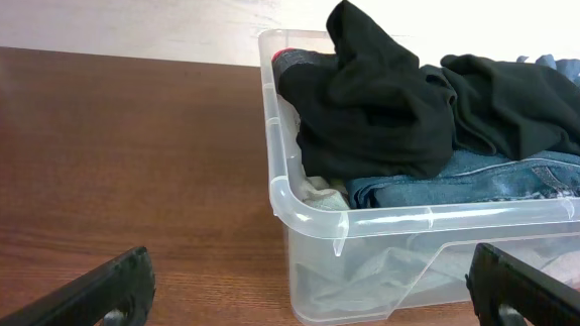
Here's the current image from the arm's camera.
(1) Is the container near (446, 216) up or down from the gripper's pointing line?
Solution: Go down.
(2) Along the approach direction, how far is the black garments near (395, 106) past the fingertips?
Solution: 14.1 cm from the fingertips.
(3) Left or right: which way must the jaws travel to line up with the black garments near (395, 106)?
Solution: Confirmed: right.
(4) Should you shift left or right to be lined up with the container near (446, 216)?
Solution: Hmm, right.
